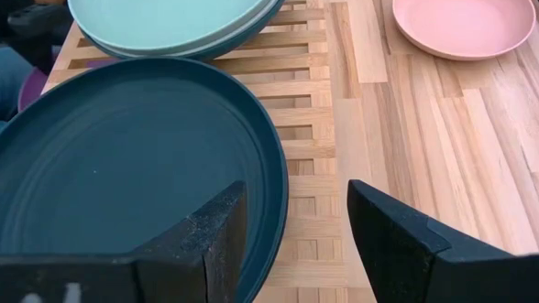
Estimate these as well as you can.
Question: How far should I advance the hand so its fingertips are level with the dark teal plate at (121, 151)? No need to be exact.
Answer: About 9 centimetres along the axis.

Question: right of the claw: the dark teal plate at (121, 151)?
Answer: No.

